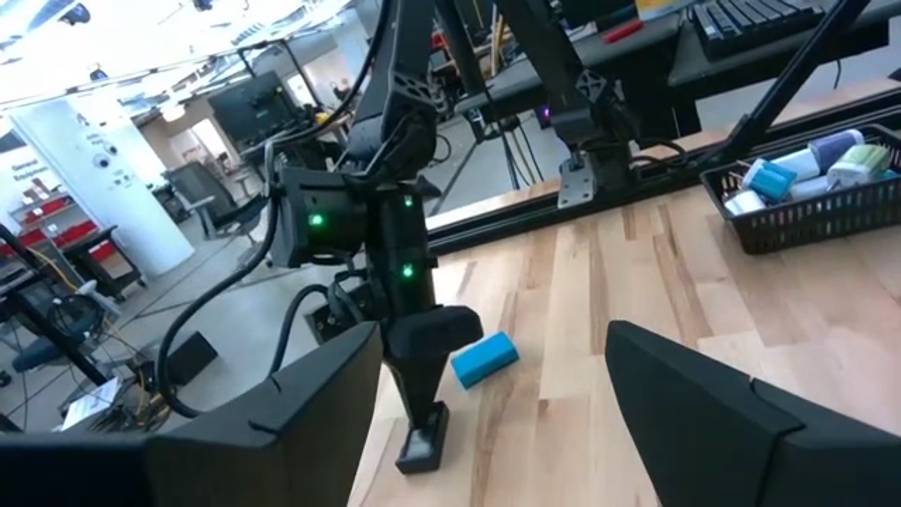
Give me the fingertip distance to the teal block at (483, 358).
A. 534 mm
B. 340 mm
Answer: B.
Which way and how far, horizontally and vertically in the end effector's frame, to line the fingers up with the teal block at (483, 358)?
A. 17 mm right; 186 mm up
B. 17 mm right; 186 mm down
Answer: B.
